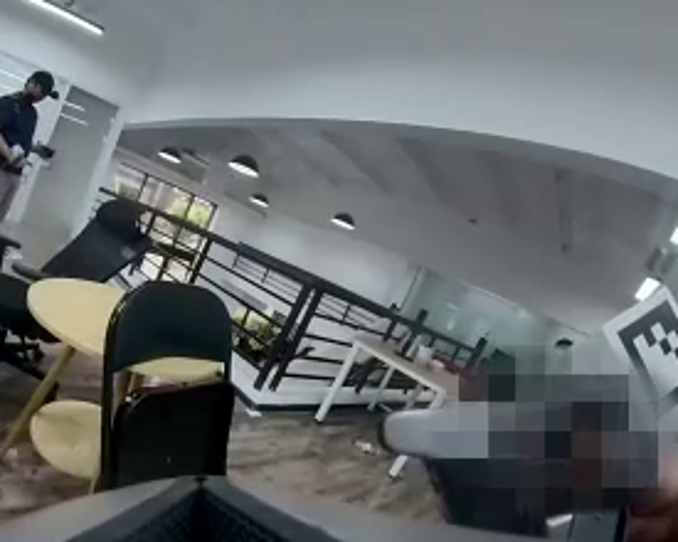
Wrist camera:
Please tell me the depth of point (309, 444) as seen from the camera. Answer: 238.1 cm.
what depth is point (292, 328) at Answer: 262.0 cm.
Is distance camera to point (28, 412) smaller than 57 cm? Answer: No.
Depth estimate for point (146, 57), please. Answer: 478.9 cm.
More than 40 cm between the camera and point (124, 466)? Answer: Yes.
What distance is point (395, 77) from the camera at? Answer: 258.3 cm.
